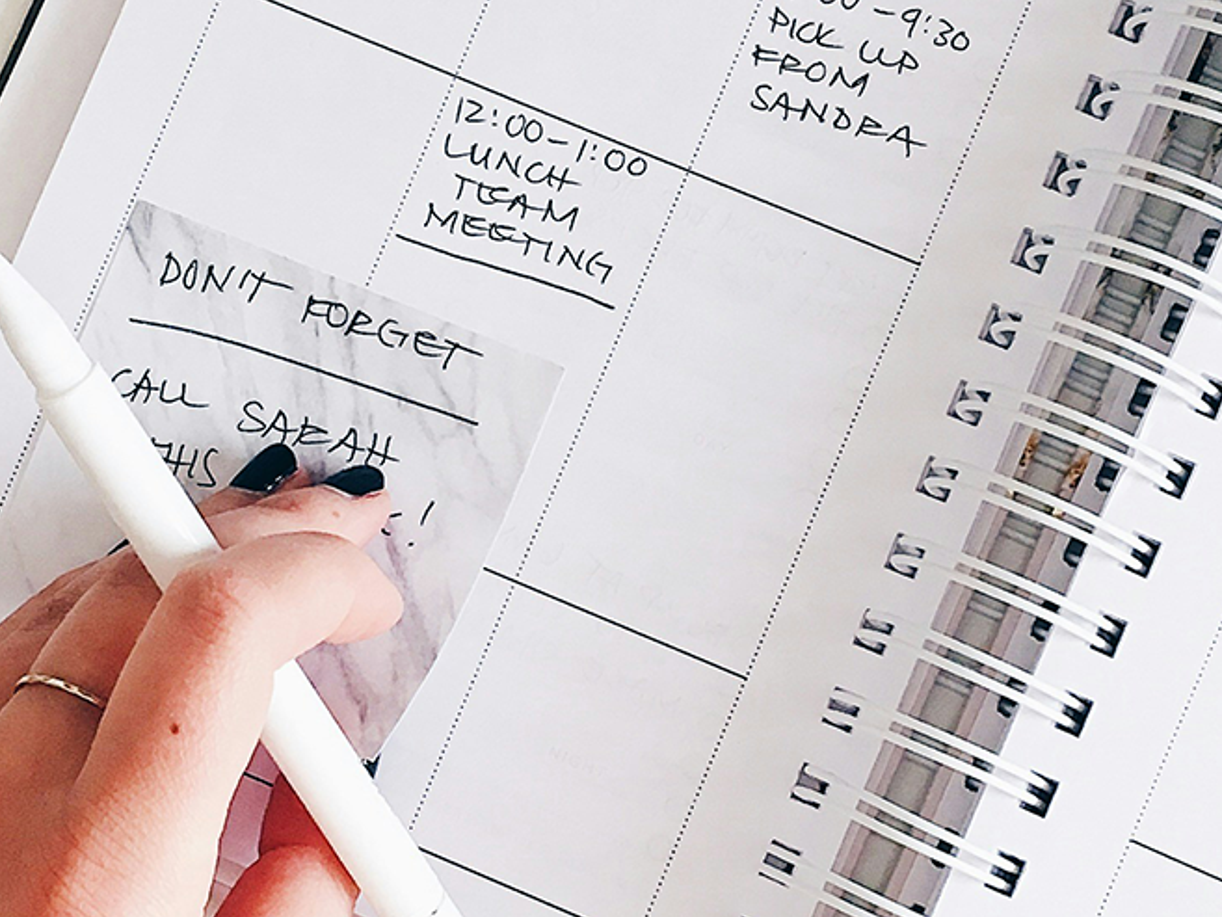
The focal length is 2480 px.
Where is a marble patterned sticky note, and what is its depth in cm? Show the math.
Position in the image: (333, 410)
Edges: (131, 222), (477, 568)
Size in the image = sqrt((477 - 131)^2 + (568 - 222)^2) = 489 px
Real size: about 7.2 cm
Depth = focal length * real size / size in the image = 2480 * 7.2 / 489 = 36.5 cm
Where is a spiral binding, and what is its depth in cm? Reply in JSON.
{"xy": [1055, 482], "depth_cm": 35.4}
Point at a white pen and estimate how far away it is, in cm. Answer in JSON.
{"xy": [289, 715], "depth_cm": 32.7}
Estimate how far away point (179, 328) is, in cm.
36.6
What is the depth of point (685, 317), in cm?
36.2
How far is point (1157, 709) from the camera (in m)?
0.35
